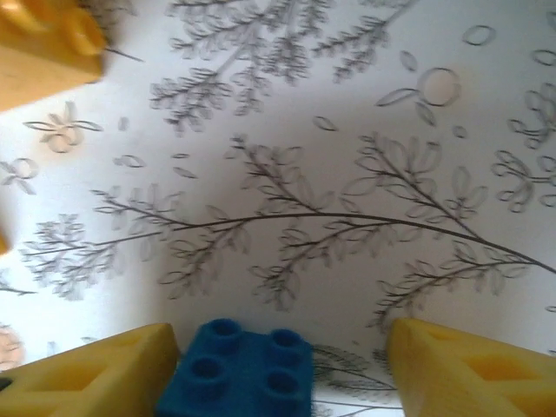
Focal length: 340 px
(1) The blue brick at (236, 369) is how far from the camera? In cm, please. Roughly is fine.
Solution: Close to 8 cm.
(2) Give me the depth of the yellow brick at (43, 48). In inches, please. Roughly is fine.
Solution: The depth is 3 in.
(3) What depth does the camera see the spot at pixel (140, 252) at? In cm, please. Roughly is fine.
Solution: Around 9 cm.
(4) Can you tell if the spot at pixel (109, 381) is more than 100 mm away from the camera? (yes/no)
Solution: no
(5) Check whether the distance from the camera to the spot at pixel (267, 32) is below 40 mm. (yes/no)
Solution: no
